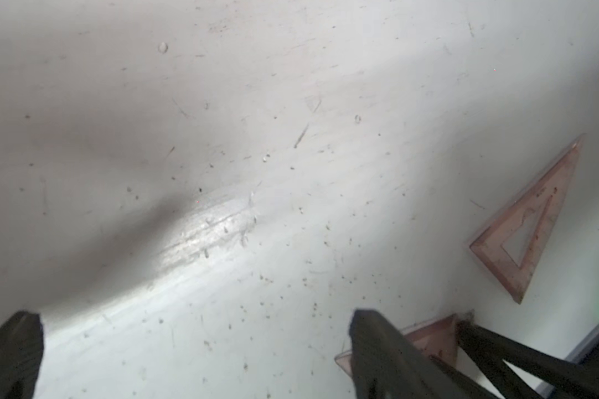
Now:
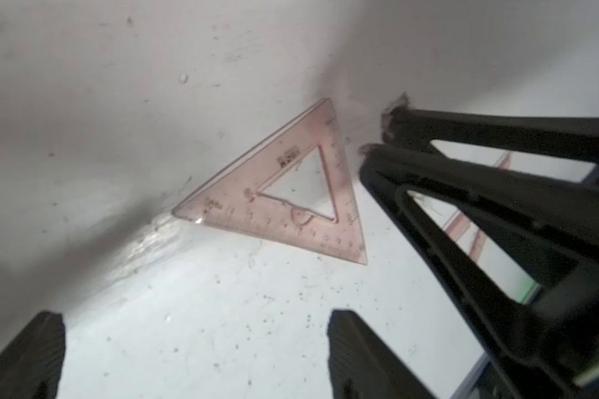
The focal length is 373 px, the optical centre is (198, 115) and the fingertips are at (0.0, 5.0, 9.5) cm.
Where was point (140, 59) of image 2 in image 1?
[117, 28]
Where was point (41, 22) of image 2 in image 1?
out of view
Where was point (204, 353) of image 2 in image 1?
[192, 329]
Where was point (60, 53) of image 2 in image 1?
[34, 21]
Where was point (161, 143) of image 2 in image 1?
[141, 112]
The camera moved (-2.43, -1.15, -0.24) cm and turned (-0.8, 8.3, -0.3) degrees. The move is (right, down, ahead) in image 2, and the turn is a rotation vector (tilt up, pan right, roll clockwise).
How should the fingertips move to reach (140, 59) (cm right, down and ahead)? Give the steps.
Match in image 1: (117, 28)
Lens distortion: small
With the camera's turn undone = (117, 28) rotated by (0.8, -8.3, 0.3) degrees = (58, 18)
Shift in x = 58 − 140 = -82 px
Pixels from centre = 58 − 198 = -140 px
Depth = (focal length × move right − pixels from centre × move ahead) ÷ shift = (373 × (-2.43) − (-140) × (-0.24)) ÷ (-82) = (-906.39 − 33.6) ÷ (-82) = -939.99 ÷ (-82) = 11.5 cm
Right of the camera = (x − centre x) × depth ÷ focal length = (140 − 198) × 11.5 ÷ 373 = -1.8 cm
Down from the camera = (y − centre y) × depth ÷ focal length = (59 − 115) × 11.5 ÷ 373 = -1.7 cm
Offset = (right, down, depth) − fingertips = (-1.8, -1.7, 11.5) − (0.0, 5.0, 9.5) = (-1.8, -6.7, 2.0) cm
If I closed now, would that point be between the fingertips? no
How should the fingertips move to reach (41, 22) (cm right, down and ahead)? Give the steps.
Match in image 1: out of view, so can't triangulate
Depth by eye ≈ 9.9 cm
Right of the camera ≈ -4.2 cm
Down from the camera ≈ -2.3 cm
Offset = (right, down, depth) − fingertips = (-4.2, -2.3, 9.9) − (0.0, 5.0, 9.5) = (-4.2, -7.3, 0.4) cm
If I closed now, would that point be between the fingertips? no
